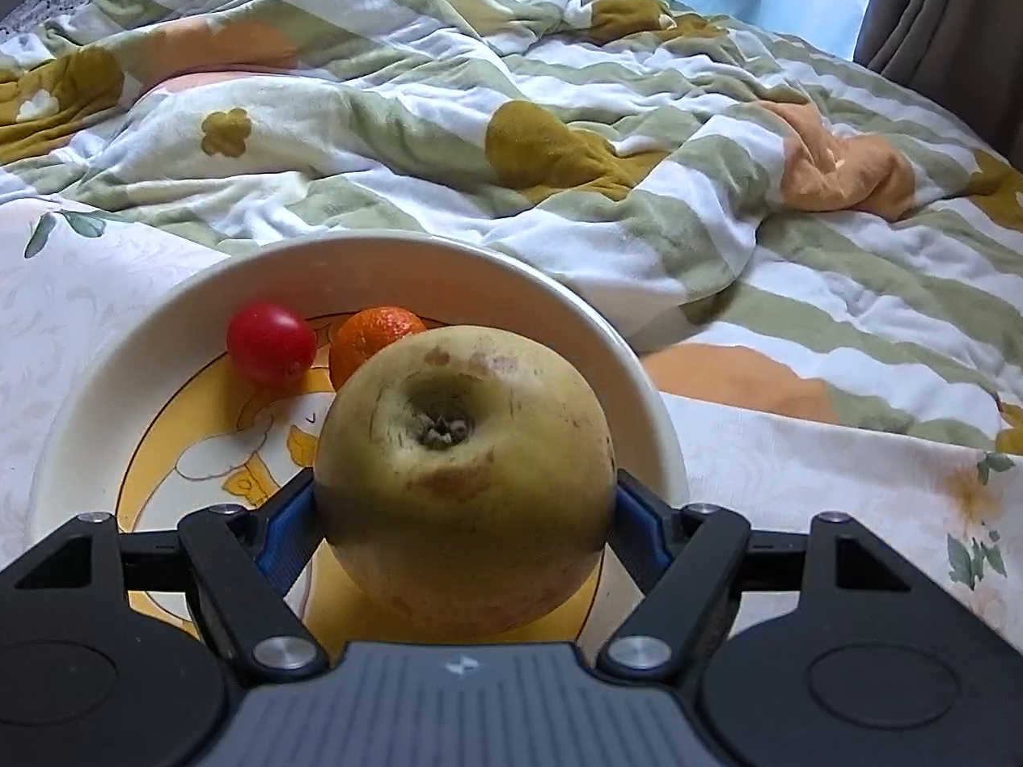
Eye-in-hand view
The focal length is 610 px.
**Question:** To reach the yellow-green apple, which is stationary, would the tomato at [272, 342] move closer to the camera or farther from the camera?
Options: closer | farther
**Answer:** closer

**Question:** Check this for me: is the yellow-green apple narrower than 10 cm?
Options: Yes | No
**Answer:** Yes

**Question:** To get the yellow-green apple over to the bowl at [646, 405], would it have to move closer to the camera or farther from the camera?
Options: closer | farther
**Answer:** farther

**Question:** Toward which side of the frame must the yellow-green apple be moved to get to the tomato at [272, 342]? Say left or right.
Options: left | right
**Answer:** left

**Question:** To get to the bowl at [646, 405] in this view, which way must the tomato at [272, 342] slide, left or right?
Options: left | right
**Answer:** right

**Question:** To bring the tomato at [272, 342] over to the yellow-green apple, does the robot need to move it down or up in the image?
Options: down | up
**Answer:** down

